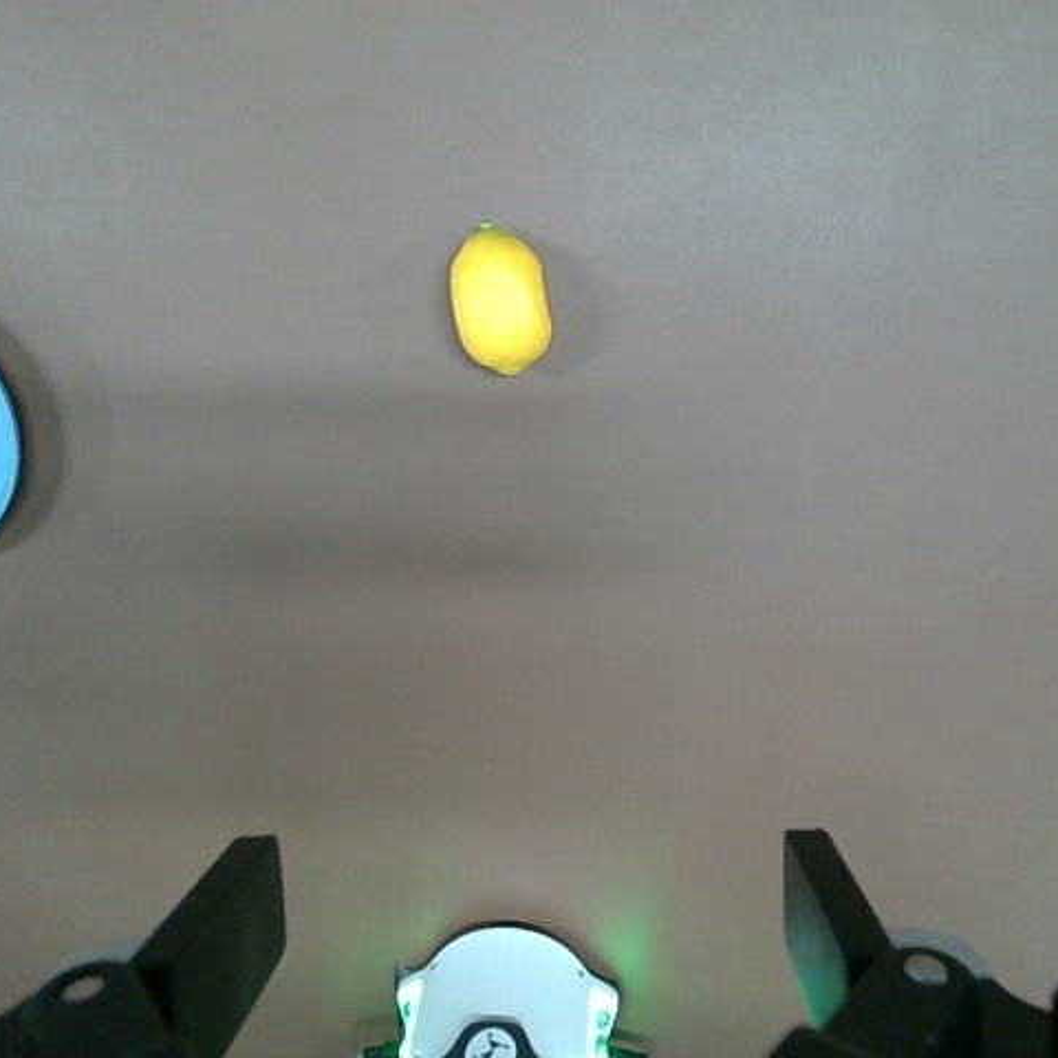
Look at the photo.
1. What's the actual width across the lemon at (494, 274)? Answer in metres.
0.06 m
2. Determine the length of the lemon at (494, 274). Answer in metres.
0.09 m
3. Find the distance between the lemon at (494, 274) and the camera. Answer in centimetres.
50 cm
